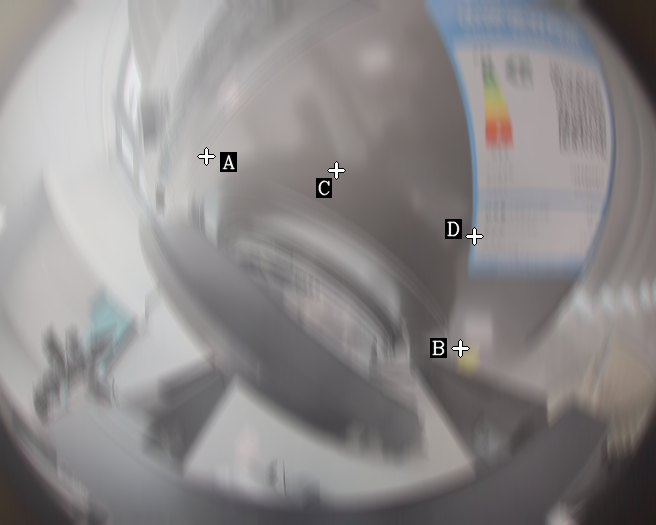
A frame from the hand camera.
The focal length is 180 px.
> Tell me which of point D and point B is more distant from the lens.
point B
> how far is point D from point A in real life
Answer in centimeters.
16.8
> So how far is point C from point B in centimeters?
15.6
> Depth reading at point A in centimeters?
10.1
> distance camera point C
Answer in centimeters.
7.2
